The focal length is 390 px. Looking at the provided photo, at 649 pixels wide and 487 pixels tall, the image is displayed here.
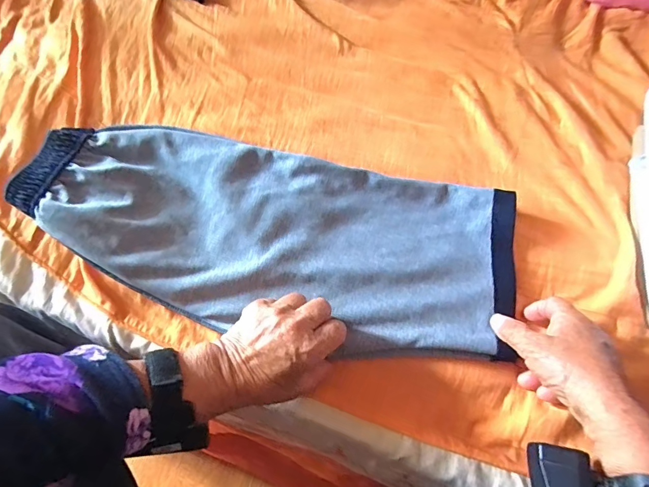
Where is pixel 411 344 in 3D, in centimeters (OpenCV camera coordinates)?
(8.2, 9.7, 38.0)

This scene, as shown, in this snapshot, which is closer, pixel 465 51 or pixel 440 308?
pixel 440 308

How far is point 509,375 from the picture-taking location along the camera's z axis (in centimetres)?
39.3

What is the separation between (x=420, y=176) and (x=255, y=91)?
0.232 metres

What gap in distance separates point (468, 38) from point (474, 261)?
1.089ft

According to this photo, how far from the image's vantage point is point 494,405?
387 mm

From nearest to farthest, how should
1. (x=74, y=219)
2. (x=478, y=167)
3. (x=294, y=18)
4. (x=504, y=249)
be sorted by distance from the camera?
(x=74, y=219)
(x=504, y=249)
(x=478, y=167)
(x=294, y=18)

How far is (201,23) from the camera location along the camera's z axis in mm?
530

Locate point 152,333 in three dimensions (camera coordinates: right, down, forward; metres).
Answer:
(-0.172, 0.089, 0.372)

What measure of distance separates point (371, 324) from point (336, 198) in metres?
0.142

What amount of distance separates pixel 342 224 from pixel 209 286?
15.7 cm

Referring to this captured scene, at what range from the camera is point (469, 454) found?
0.363m

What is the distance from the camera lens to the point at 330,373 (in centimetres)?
37.5

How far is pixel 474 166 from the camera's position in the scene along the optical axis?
480 mm

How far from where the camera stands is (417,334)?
1.265 feet

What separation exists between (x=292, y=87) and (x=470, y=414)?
1.399 feet

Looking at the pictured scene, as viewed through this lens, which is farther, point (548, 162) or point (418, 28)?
point (418, 28)

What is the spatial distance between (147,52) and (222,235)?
29.4cm

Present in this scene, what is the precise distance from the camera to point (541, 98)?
0.529 metres

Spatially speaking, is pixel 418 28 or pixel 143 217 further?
pixel 418 28

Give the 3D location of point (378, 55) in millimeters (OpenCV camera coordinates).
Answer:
(72, -255, 534)

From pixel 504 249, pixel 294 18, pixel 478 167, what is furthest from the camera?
pixel 294 18

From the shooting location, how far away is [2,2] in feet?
1.685
